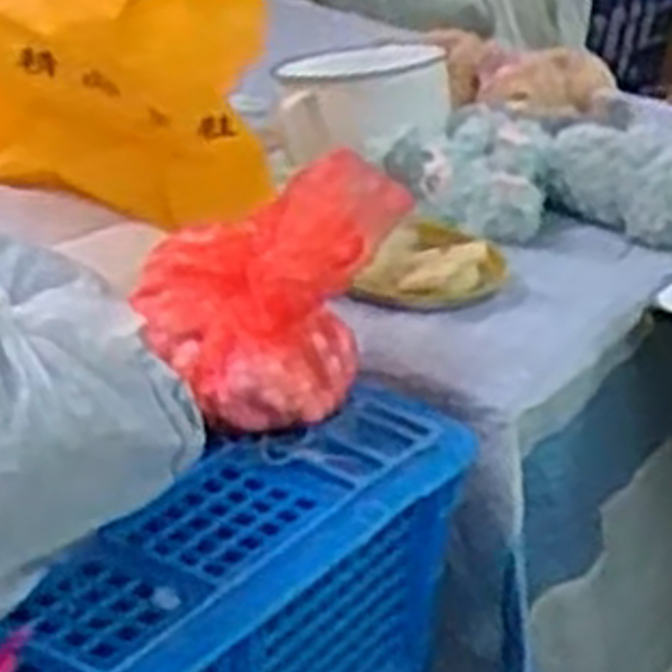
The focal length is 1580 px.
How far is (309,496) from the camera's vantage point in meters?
0.869

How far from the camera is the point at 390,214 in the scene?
963mm

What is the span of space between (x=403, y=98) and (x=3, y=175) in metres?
0.308

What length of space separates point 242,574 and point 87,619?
8.2cm

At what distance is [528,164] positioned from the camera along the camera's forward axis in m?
1.227

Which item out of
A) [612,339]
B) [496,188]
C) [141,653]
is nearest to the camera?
[141,653]

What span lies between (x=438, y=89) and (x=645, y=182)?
0.172 meters

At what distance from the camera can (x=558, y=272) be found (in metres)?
1.180

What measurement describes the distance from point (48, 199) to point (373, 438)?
0.938ft

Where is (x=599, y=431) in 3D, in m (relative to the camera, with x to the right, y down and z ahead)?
(0.191, 0.069, 1.140)

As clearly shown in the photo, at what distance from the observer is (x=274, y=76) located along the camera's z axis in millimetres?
1259

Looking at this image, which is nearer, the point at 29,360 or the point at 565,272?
the point at 29,360

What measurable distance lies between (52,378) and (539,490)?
0.378 m

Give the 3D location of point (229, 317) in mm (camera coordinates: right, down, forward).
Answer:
(-61, -10, 917)

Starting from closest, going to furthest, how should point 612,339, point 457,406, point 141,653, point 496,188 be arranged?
point 141,653 → point 457,406 → point 612,339 → point 496,188

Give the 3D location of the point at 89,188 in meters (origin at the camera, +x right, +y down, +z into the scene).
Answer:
(-0.169, -0.101, 1.119)

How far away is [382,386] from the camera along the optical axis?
972mm

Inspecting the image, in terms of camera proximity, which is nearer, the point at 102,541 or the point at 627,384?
the point at 102,541

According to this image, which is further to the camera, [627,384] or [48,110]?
[627,384]

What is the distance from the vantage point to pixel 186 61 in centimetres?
101.1

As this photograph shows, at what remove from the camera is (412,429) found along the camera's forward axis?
0.929 meters

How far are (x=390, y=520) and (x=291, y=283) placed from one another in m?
0.147

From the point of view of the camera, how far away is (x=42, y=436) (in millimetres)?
725
